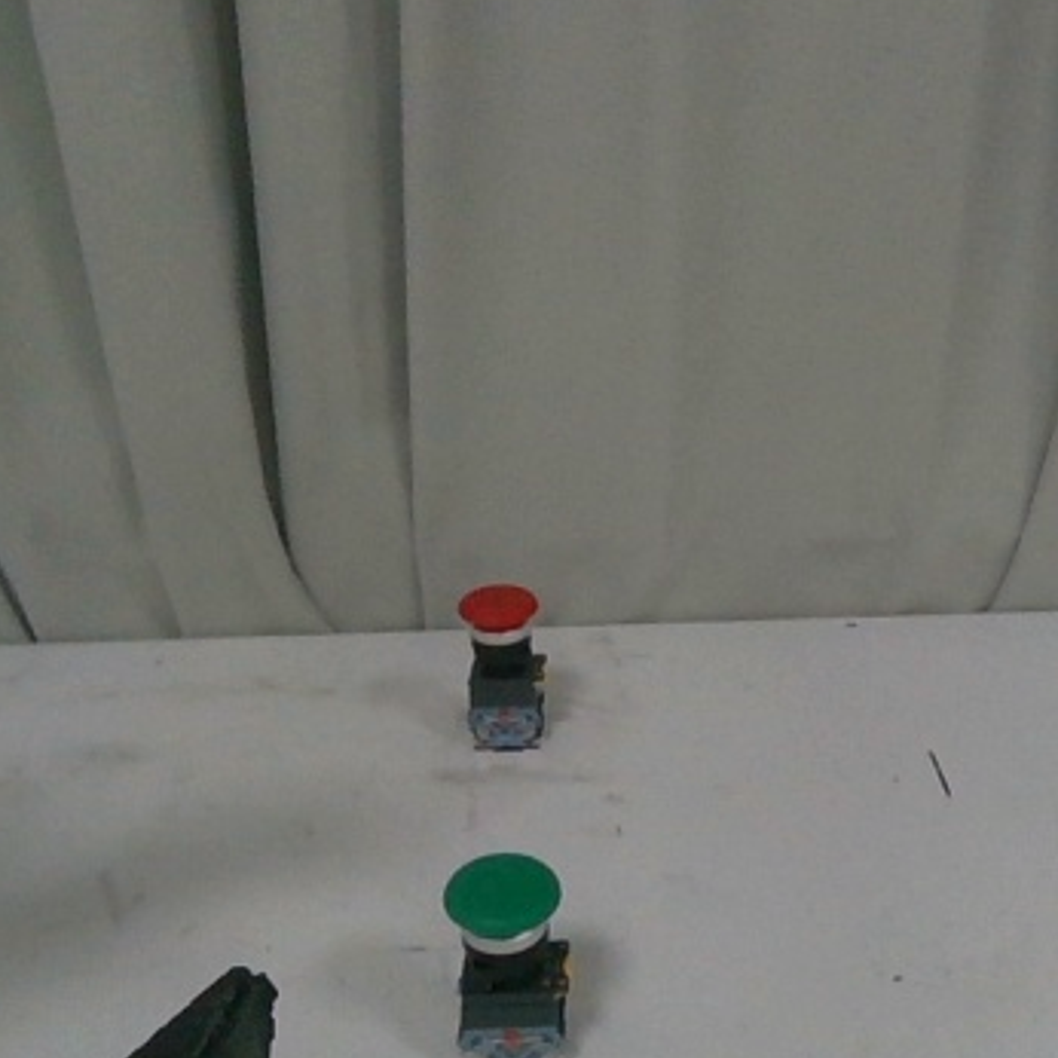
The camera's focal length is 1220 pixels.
need width of the green button at x=503, y=897
Give it in cm.
3.7 centimeters
Find the real distance, not the image one, between the green button at x=503, y=897 and the red-capped button at x=503, y=606. Give it in cm.
21.4 centimeters
Work out whether the red-capped button at x=503, y=606 or the green button at x=503, y=897 is the more distant one.
the red-capped button
